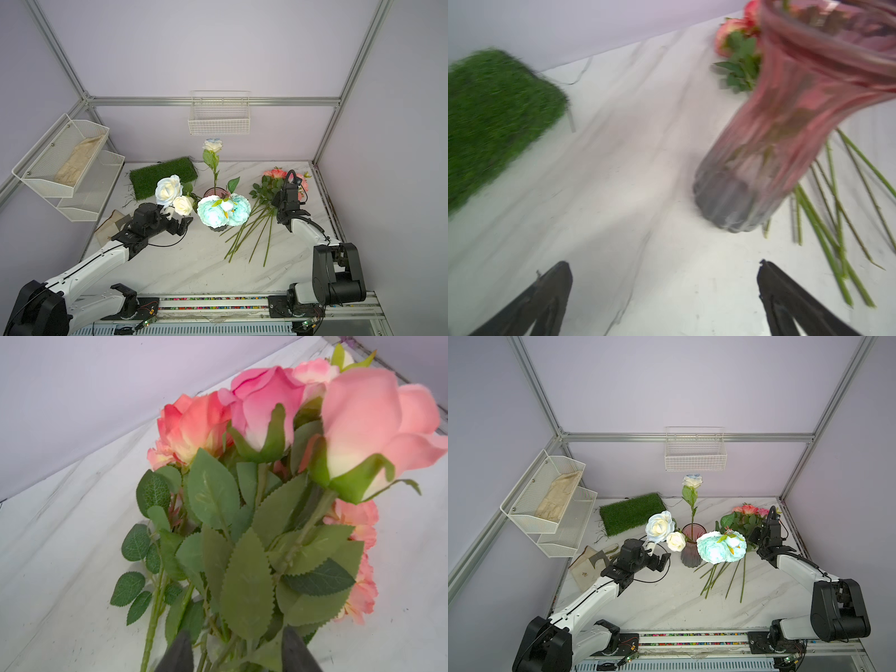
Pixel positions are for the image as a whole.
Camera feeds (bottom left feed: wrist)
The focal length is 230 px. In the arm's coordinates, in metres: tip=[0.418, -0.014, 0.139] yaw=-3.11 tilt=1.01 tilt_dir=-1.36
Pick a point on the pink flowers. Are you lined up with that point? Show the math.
Pink flowers: at (360, 417)
Where the gripper would land, going straight down: (258, 646)
Offset right in the image ≈ 0.070 m
Offset up in the image ≈ 0.098 m
Image right, in the arm's axes = (cos(yaw), sin(yaw)) = (cos(-3.11), sin(-3.11)) = (-1.000, -0.032)
Image up, in the arm's axes = (-sin(yaw), cos(yaw)) = (0.032, -1.000)
Move = offset right × image right + offset up × image up = 0.070 × (-1.000, -0.032) + 0.098 × (0.032, -1.000) = (-0.067, -0.100) m
New position = tip + move = (0.418, -0.014) + (-0.067, -0.100) = (0.351, -0.114) m
Distance to move = √((-0.067)² + (-0.100)²) = 0.120 m
Lined up (within 0.02 m)? 0.120 ≥ 0.02, so no
